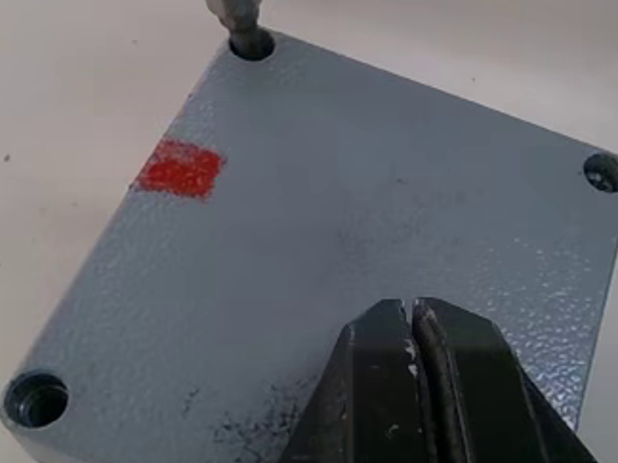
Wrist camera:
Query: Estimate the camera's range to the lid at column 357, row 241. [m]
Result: 0.111
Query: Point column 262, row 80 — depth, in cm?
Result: 12.5
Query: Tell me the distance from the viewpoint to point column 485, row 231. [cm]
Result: 11.3
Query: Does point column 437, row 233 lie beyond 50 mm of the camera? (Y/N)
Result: Y.
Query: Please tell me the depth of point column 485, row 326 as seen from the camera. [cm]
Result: 8.7
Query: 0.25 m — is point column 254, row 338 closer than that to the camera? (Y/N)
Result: Y.
